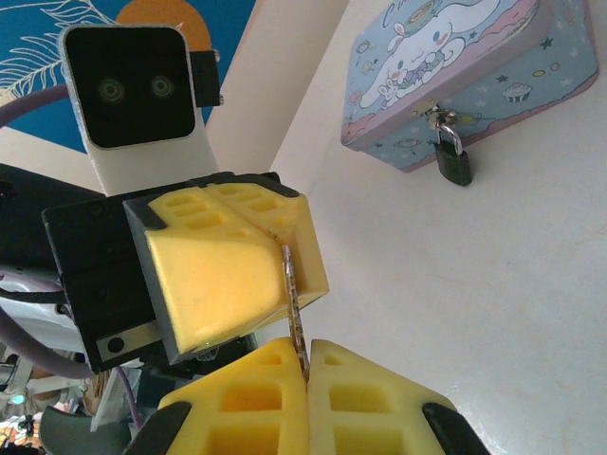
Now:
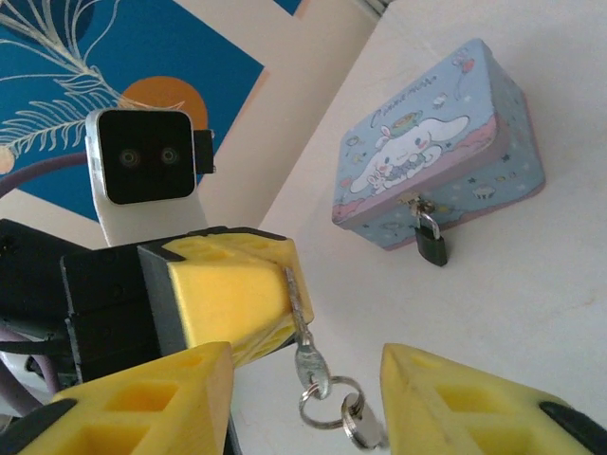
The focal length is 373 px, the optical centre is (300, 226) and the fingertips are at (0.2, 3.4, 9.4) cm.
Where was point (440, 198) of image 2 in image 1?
[463, 105]
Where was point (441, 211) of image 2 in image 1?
[465, 122]
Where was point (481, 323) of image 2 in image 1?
[508, 248]
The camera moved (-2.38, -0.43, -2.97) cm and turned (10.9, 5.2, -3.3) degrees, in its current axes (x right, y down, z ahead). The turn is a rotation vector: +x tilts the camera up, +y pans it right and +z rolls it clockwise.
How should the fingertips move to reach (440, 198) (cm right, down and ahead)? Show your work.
Same point in image 1: (463, 105)
Lens distortion: small
Corrected for the turn = (463, 105) rotated by (-10.9, -5.2, 3.3) degrees = (423, 190)
Shift in x = 423 − 440 = -17 px
Pixels from centre = 423 − 300 = 123 px
Depth = (focal length × move right − pixels from centre × move ahead) / shift = (373 × (-2.38) − 123 × (-2.97)) / (-17) = (-887.74 − (-365.31)) / (-17) = -522.43 / (-17) = 30.7 cm
Right of the camera = (x − centre x) × depth / focal length = (440 − 300) × 30.7 / 373 = 11.5 cm
Down from the camera = (y − centre y) × depth / focal length = (198 − 226) × 30.7 / 373 = -2.3 cm
From the fingertips = (right, down, depth) − fingertips = (11.5, -2.3, 30.7) − (0.2, 3.4, 9.4) = (11.3, -5.7, 21.3) cm
Between the fingers? no
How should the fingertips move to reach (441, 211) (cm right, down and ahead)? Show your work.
Same point in image 1: (465, 122)
Lens distortion: small
Corrected for the turn = (465, 122) rotated by (-10.9, -5.2, 3.3) degrees = (425, 206)
Shift in x = 425 − 441 = -16 px
Pixels from centre = 425 − 300 = 125 px
Depth = (focal length × move right − pixels from centre × move ahead) / shift = (373 × (-2.38) − 125 × (-2.97)) / (-16) = (-887.74 − (-371.25)) / (-16) = -516.49 / (-16) = 32.3 cm
Right of the camera = (x − centre x) × depth / focal length = (441 − 300) × 32.3 / 373 = 12.2 cm
Down from the camera = (y − centre y) × depth / focal length = (211 − 226) × 32.3 / 373 = -1.3 cm
From the fingertips = (right, down, depth) − fingertips = (12.2, -1.3, 32.3) − (0.2, 3.4, 9.4) = (12.0, -4.7, 22.9) cm
Between the fingers? no
